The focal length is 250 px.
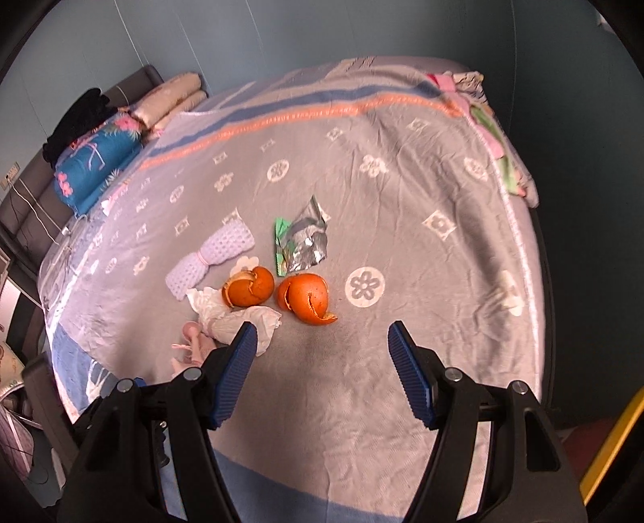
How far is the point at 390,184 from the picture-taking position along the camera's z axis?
317mm

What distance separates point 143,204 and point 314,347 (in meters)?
0.610

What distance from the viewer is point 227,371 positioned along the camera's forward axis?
81 millimetres

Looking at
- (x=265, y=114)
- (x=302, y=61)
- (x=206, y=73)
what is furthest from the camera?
(x=206, y=73)

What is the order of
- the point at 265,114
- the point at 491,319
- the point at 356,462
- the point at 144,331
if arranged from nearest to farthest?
the point at 356,462 < the point at 491,319 < the point at 144,331 < the point at 265,114

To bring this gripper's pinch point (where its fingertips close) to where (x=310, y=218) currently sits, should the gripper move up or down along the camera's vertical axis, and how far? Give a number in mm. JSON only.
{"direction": "up", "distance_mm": 84}

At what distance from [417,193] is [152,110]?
64.69 inches

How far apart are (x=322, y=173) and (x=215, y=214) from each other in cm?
19.9

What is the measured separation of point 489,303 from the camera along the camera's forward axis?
7.89 inches

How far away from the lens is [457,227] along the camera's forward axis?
0.851ft

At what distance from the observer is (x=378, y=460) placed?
15.3 cm

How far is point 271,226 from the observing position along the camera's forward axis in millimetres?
345

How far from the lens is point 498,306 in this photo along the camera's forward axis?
7.53 inches

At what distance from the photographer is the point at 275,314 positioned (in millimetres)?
259

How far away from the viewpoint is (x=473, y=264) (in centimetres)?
23.1

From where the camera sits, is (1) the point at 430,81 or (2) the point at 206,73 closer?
(1) the point at 430,81

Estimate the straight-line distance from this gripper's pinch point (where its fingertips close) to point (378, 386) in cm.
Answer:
11.0

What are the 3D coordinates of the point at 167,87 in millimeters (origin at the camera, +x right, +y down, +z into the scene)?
(-1072, -1193, 1124)

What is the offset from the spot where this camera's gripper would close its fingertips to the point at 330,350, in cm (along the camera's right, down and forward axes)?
(0.5, 5.0, 10.1)

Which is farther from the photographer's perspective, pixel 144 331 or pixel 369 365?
pixel 144 331

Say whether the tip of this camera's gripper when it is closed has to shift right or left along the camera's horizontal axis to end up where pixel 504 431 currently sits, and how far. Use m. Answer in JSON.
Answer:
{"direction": "right", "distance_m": 0.061}

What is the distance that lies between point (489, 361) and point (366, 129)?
1.335 ft

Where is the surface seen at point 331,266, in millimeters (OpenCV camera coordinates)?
(9, 6, 283)

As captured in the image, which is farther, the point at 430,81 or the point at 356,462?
the point at 430,81

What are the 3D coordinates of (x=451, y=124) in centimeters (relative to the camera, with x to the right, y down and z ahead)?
(21.5, -23.0, 33.1)

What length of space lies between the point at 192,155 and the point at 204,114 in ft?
1.142

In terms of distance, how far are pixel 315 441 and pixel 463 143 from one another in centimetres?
42.3
